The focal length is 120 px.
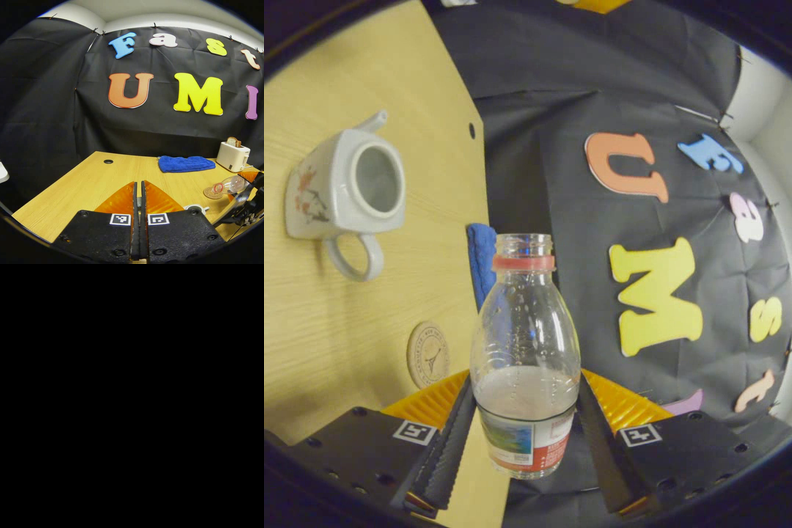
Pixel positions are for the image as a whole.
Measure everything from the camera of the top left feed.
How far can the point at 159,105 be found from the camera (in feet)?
2.375

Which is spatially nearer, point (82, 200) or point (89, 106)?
point (82, 200)

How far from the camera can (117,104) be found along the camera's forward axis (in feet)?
2.541

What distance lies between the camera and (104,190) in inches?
14.16

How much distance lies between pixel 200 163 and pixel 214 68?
2.550 feet

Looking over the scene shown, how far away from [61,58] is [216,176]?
129.4 cm

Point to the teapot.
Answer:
(196, 209)

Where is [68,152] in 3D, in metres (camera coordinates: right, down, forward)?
(-0.471, 0.169, 0.762)

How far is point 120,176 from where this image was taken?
0.472 meters

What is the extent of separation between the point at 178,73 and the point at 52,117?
901 millimetres

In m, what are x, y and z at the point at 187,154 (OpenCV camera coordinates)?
(0.366, 0.171, 0.708)

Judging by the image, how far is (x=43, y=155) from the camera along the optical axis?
0.575 meters

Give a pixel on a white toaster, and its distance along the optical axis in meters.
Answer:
(233, 156), 0.463 meters

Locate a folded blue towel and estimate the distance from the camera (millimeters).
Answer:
(186,163), 575 millimeters

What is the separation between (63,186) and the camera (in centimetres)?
32.6

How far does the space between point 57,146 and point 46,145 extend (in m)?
0.085

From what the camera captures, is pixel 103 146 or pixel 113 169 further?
pixel 103 146

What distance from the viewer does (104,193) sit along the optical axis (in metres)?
0.338

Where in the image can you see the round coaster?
(212, 193)

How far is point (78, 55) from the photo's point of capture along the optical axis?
0.709 metres

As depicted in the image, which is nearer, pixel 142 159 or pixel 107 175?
pixel 107 175
